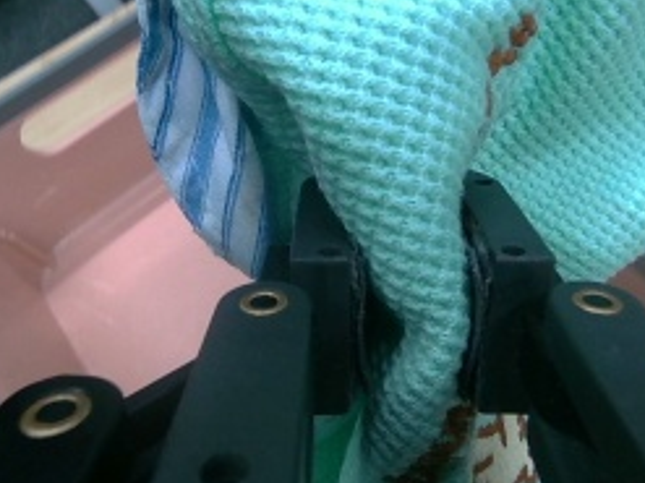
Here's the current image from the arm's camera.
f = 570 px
Estimate depth: point (x=32, y=84). Roughly is fine. 255 mm
Depth reading at point (x=359, y=82)? Roughly is fine. 76 mm
So how far away from us is point (x=27, y=155) in this picture? Roughly is fine. 271 mm
Which is farther away in this picture, point (x=210, y=275) or point (x=408, y=32)? point (x=210, y=275)
How far into the scene is point (x=591, y=398), counting from the camera? Roughly is fine. 60 mm
